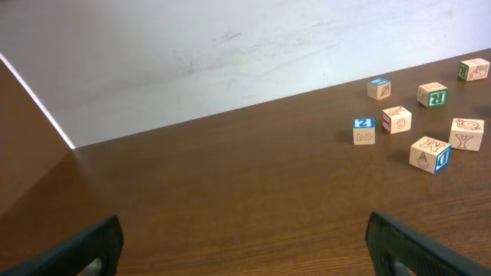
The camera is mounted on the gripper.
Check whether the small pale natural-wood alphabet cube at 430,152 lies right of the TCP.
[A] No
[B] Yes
[B] Yes
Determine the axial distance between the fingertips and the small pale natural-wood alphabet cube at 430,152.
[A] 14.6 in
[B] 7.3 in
[B] 7.3 in
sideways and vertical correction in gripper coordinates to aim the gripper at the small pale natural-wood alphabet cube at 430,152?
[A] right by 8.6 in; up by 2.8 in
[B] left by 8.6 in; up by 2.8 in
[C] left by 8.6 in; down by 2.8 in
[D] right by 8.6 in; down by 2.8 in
[D] right by 8.6 in; down by 2.8 in
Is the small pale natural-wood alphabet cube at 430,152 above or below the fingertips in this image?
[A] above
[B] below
[A] above
